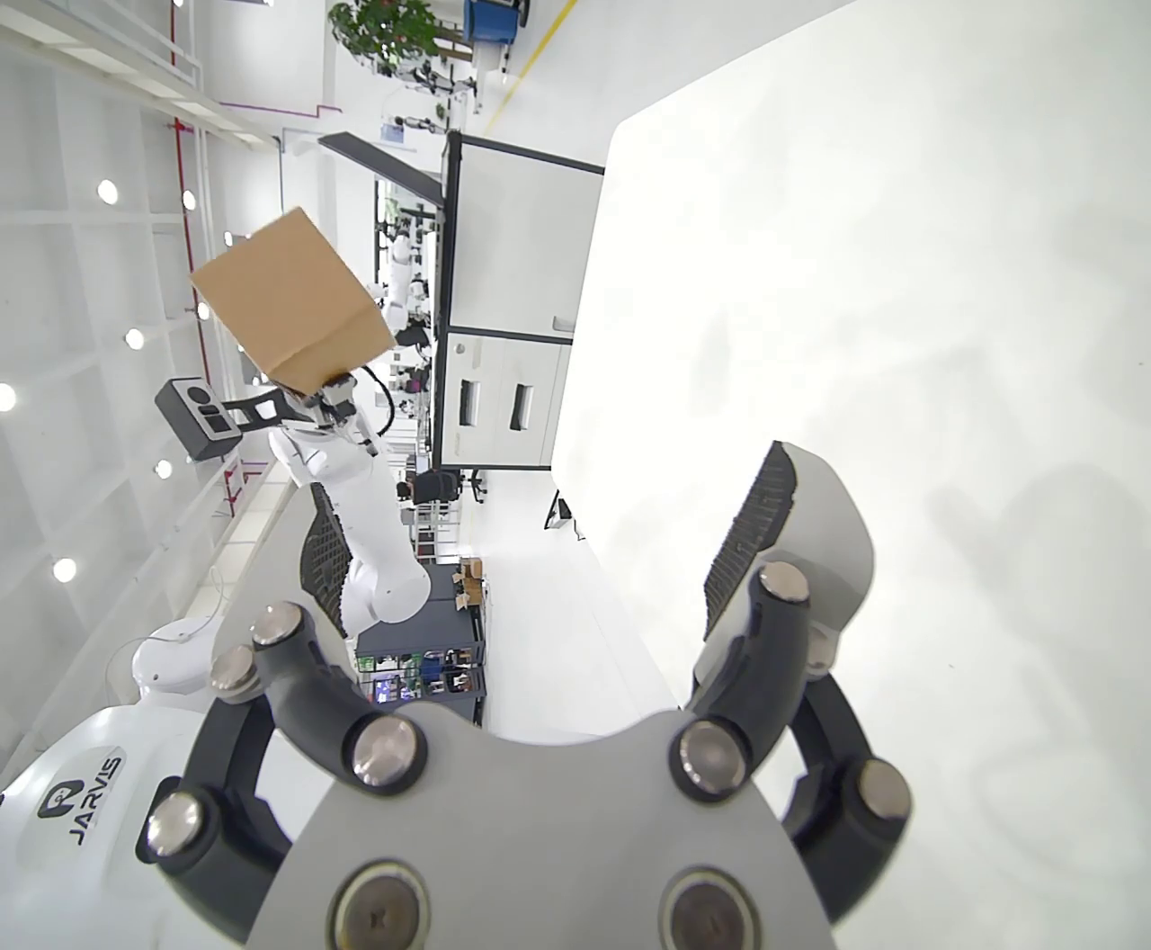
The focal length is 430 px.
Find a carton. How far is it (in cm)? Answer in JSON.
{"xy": [289, 300], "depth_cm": 25.7}
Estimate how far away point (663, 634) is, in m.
0.473
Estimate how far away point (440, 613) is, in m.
4.819
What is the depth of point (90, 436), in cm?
445.5
